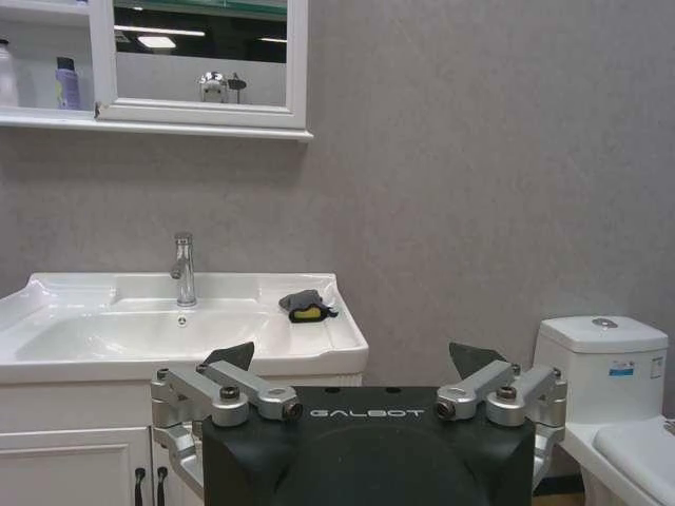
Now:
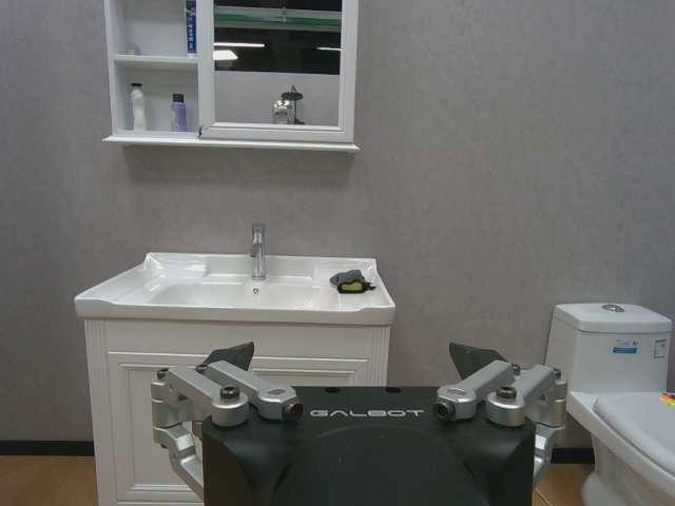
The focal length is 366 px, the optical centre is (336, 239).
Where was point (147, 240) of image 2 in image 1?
[31, 257]
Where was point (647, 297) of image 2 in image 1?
[635, 308]
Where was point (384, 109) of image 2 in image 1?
[343, 88]
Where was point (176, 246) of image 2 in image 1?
[74, 263]
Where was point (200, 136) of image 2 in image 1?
[98, 116]
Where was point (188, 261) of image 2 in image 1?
[89, 284]
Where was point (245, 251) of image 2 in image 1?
[167, 268]
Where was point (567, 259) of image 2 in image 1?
[554, 268]
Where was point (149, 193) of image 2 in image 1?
[31, 194]
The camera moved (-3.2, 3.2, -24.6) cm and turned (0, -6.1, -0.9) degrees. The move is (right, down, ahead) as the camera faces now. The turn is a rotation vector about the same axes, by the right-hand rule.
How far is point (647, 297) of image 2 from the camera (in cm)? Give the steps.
In image 1: (635, 308)
Lens distortion: small
Without the rotation = (635, 308) rotated by (0, 6.1, 0.9) degrees = (705, 321)
Shift in x = 705 - 647 = 58 px
Pixels from centre = 705 - 336 = 369 px
Depth = (focal length · move right - pixels from centre · move ahead) / shift = (366 · (-3.2) - 369 · (-24.6)) / 58 = (-1171.2 - (-9077.4)) / 58 = 7906.2 / 58 = 136.3 cm
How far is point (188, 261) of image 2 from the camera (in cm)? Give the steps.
In image 1: (89, 284)
Lens distortion: small
Without the rotation = (89, 284) rotated by (0, 6.1, 0.9) degrees = (141, 278)
Shift in x = 141 - 188 = -47 px
Pixels from centre = 141 - 336 = -195 px
Depth = (focal length · move right - pixels from centre · move ahead) / shift = (366 · (-3.2) - (-195) · (-24.6)) / (-47) = (-1171.2 - 4797) / (-47) = -5968.2 / (-47) = 127.0 cm
